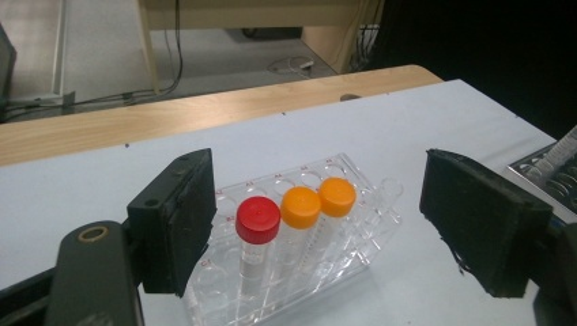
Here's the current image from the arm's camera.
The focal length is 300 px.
[request] Does a 2 in opening suffice to grasp the red cap across its width? Reply YES or NO.
[reply] YES.
[request] Find the distance between the test tube at x=338, y=193 and the red cap at x=257, y=212. A rough figure will do.
[reply] 2 in.
[request] farther from camera: the test tube at x=338, y=193 or the red cap?
[reply] The test tube.
